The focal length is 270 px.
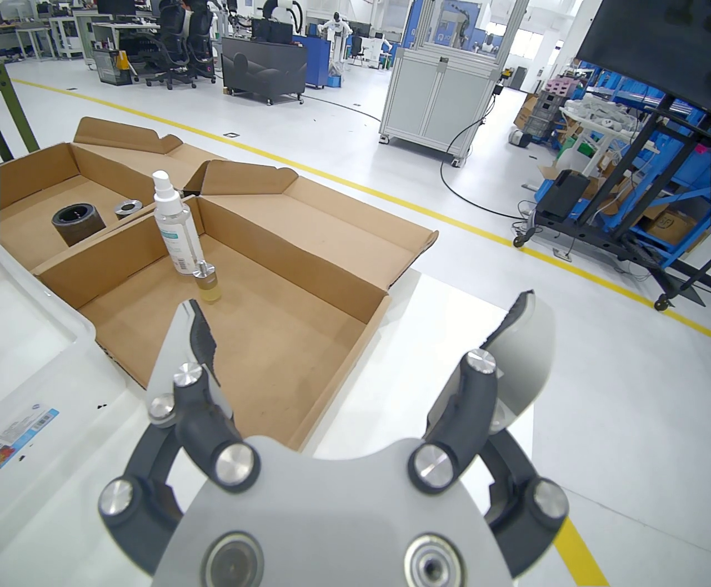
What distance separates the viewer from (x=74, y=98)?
2645 mm

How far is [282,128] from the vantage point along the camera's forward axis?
2.663 meters

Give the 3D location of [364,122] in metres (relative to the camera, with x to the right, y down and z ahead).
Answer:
(0.204, -2.054, 3.338)

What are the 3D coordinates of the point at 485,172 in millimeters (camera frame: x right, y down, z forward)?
(1384, -1113, 2619)

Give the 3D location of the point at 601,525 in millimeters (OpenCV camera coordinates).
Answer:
(745, 711, 672)

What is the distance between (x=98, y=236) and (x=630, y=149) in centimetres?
226.1

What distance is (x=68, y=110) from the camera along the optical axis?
92.60 inches

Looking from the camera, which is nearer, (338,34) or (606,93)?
(606,93)

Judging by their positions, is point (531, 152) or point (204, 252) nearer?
point (204, 252)

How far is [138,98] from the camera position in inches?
111.31

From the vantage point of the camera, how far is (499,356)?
8.5 centimetres

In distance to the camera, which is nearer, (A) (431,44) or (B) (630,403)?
(B) (630,403)

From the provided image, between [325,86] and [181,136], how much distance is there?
3.413 m

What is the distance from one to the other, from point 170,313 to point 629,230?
8.247 feet

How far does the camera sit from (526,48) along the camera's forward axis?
4389 millimetres

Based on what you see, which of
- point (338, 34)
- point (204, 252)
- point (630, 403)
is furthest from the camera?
point (338, 34)

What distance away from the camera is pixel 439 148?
2.621 metres

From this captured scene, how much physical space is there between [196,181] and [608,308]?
6.499ft

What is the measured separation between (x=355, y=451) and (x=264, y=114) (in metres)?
3.526

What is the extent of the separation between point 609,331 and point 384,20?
337.14 inches

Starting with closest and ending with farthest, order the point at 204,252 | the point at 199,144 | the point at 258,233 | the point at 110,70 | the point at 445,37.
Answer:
the point at 258,233, the point at 204,252, the point at 199,144, the point at 445,37, the point at 110,70

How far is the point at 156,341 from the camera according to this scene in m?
0.297

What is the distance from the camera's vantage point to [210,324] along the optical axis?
1.060ft
